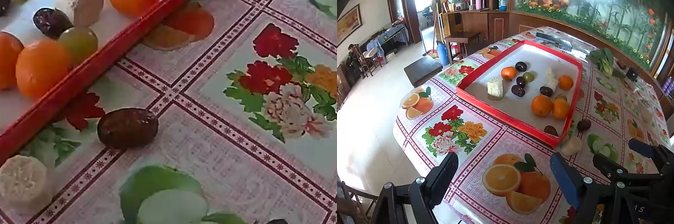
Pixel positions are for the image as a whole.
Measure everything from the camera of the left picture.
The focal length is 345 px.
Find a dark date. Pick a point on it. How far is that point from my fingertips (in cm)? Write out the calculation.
Where the fingertips would meet: at (125, 223), depth ≈ 12.9 cm
Dark date: at (128, 128), depth ≈ 18.0 cm
Forward = object depth − fingertip depth = 18.0 − 12.9 = 5.1 cm
Right of the fingertips ≈ 0.2 cm
Down from the fingertips ≈ -3.7 cm
Distance = √(forward² + right² + down²) = √(5.1² + 0.2² + (-3.7)²) = 6.3 cm
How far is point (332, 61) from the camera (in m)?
0.221
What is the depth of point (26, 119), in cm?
16.9
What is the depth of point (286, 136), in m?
0.189
